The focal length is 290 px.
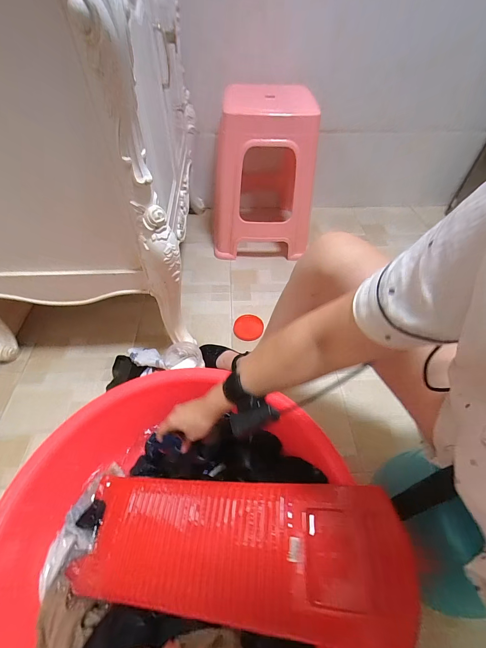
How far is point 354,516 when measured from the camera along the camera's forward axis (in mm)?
445

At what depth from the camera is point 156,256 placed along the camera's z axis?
1.884ft

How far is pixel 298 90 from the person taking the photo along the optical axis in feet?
3.325

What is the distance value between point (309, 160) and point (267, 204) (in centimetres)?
40.0

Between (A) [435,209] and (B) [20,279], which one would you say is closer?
(B) [20,279]

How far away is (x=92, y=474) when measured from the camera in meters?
0.625

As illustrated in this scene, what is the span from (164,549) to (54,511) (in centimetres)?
23.1

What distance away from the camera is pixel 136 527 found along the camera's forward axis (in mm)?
548

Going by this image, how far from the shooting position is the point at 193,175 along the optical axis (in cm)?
129.8

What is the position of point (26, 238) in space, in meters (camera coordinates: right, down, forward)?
(-0.426, -0.168, 0.576)

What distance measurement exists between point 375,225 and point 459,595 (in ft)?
4.642

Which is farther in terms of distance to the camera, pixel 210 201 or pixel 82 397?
pixel 210 201

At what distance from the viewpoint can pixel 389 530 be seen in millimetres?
419

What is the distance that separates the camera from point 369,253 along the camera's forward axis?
41.7cm

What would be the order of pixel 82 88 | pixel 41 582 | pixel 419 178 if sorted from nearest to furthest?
pixel 82 88
pixel 41 582
pixel 419 178

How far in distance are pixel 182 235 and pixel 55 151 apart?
1.399 feet

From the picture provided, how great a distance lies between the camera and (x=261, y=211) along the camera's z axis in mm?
1448

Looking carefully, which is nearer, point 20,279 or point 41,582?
point 41,582

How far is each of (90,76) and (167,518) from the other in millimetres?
698

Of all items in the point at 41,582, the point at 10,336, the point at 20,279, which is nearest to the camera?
the point at 41,582

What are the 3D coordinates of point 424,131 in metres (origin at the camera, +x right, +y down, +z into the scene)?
(0.744, -0.789, 1.202)

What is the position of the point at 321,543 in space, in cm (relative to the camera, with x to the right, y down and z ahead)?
(11.9, 33.2, 44.3)

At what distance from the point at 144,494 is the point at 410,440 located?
2.107 feet
